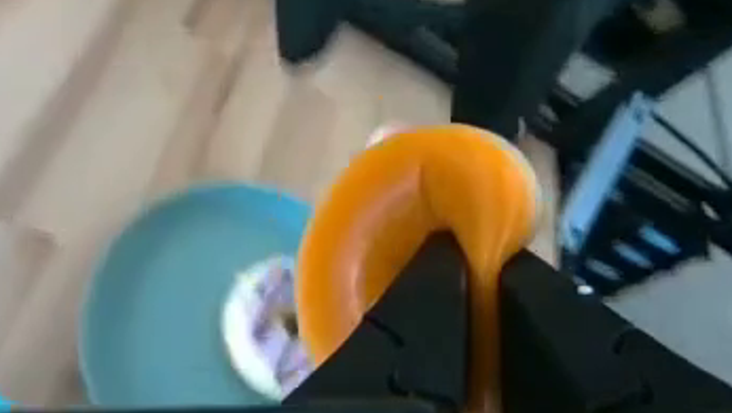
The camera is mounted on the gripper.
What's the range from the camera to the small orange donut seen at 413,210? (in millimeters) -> About 104 mm.
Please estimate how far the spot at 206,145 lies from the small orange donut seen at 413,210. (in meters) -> About 0.382 m.
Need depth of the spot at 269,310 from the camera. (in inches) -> About 15.7 in.
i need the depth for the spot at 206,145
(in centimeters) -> About 46.7 cm.
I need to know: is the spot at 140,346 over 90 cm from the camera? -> No.
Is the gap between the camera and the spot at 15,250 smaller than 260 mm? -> No.
